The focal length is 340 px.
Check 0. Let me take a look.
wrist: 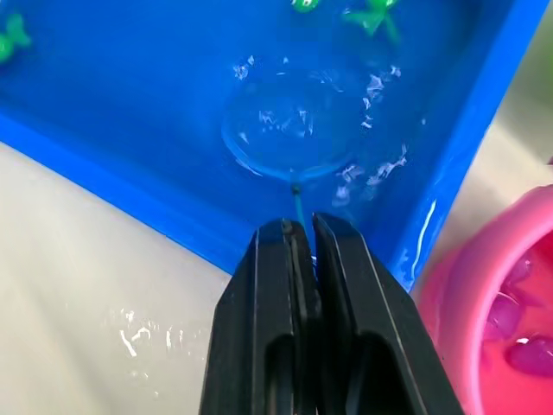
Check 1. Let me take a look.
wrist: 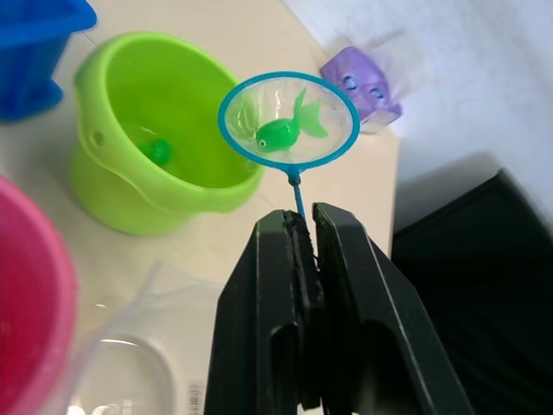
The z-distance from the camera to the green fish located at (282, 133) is 0.174 metres.
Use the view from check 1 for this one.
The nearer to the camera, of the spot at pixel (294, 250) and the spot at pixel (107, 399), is the spot at pixel (294, 250).
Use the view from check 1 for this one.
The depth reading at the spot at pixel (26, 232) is 0.141 metres.
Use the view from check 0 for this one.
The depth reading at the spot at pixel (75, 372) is 0.188 metres.
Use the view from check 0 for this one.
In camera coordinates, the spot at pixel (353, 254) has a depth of 0.070 metres.
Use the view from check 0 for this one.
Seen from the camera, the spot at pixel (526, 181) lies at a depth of 0.165 metres.
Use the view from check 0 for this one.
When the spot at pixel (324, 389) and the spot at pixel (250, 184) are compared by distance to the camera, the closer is the spot at pixel (324, 389).
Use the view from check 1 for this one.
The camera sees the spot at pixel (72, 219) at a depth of 0.217 metres.
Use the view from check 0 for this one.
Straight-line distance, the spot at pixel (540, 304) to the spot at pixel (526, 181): 0.059 metres.
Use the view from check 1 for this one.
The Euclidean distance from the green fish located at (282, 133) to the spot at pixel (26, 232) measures 0.123 metres.
